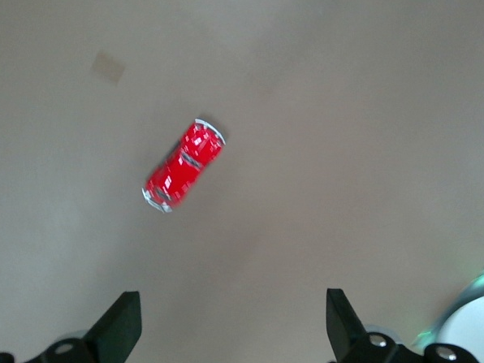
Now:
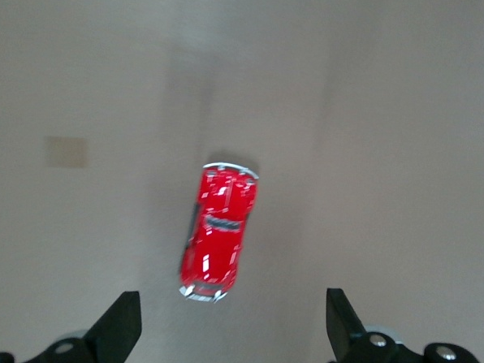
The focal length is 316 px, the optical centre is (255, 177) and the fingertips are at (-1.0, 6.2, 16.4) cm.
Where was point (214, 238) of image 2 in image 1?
[182, 166]
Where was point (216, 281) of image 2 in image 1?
[171, 196]
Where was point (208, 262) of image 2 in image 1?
[171, 182]
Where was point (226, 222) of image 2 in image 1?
[193, 161]
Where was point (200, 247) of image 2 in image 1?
[169, 169]
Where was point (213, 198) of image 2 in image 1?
[191, 142]
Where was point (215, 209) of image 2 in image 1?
[189, 150]
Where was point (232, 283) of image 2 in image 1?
[178, 204]
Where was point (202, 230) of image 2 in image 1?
[177, 157]
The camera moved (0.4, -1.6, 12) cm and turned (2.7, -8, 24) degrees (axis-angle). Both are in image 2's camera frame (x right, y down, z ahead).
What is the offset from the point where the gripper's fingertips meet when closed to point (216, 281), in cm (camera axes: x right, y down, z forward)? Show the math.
Match in image 1: (171, 196)
Lens distortion: small
With the camera's turn undone = (171, 196) rotated by (-2.7, 8, -24) degrees = (233, 233)
Shift in y = 233 − 281 = -48 px
Pixels from centre = 233 − 177 = 56 px
Depth = (focal length × move down − pixels from centre × move ahead) / shift = (316 × (-1.6) − 56 × 12) / (-48) = (-505.6 − 672) / (-48) = -1177.6 / (-48) = 24.5 cm
Right of the camera = (x − centre x) × depth / focal length = (216 − 255) × 24.5 / 316 = -3.0 cm
Down from the camera = (y − centre y) × depth / focal length = (281 − 177) × 24.5 / 316 = 8.1 cm
Offset = (right, down, depth) − fingertips = (-3.0, 8.1, 24.5) − (-1.0, 6.2, 16.4) = (-2.0, 1.9, 8.1) cm
Between the fingers? no
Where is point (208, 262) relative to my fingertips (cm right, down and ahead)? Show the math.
Match in image 1: (171, 182)
Lens distortion: small
With the camera's turn undone = (171, 182) rotated by (-2.7, 8, -24) degrees = (227, 220)
Shift in y = 220 − 262 = -42 px
Pixels from centre = 220 − 177 = 43 px
Depth = (focal length × move down − pixels from centre × move ahead) / shift = (316 × (-1.6) − 43 × 12) / (-42) = (-505.6 − 516) / (-42) = -1021.6 / (-42) = 24.3 cm
Right of the camera = (x − centre x) × depth / focal length = (208 − 255) × 24.3 / 316 = -3.6 cm
Down from the camera = (y − centre y) × depth / focal length = (262 − 177) × 24.3 / 316 = 6.5 cm
Offset = (right, down, depth) − fingertips = (-3.6, 6.5, 24.3) − (-1.0, 6.2, 16.4) = (-2.6, 0.3, 7.9) cm
Between the fingers? no
